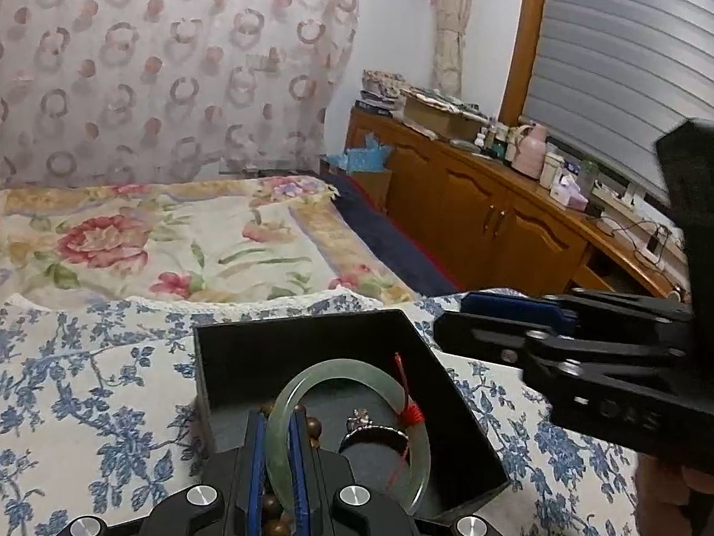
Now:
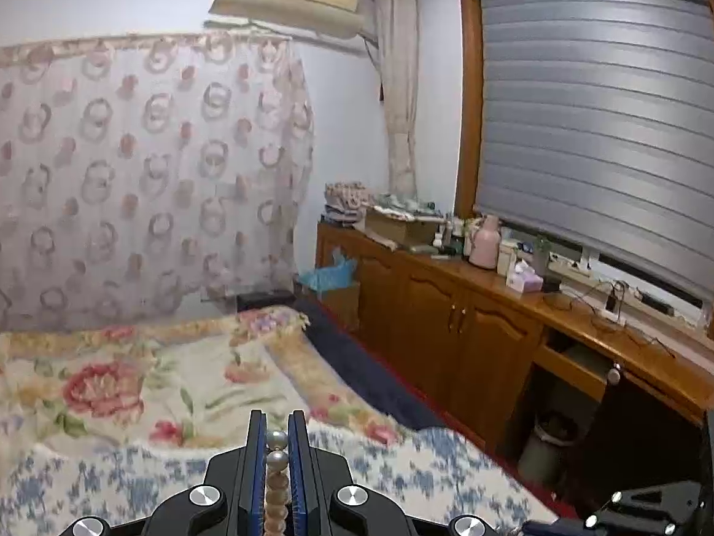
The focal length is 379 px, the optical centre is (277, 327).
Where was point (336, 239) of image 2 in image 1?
[370, 125]
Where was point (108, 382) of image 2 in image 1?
[111, 234]
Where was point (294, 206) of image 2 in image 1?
[329, 86]
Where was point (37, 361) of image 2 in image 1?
[34, 216]
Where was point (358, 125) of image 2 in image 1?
[404, 18]
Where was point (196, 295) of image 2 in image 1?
[215, 166]
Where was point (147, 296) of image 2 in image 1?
[162, 163]
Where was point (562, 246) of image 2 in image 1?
[607, 176]
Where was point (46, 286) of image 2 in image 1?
[55, 150]
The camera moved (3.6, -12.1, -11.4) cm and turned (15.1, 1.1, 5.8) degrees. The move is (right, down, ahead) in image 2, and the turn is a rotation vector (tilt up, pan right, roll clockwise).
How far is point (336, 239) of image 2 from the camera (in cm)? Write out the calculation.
Same point in image 1: (370, 125)
Lens distortion: too large to triangulate
Estimated depth: about 216.4 cm
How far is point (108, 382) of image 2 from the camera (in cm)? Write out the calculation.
Same point in image 1: (111, 234)
Lens distortion: too large to triangulate
Estimated depth: about 106.3 cm
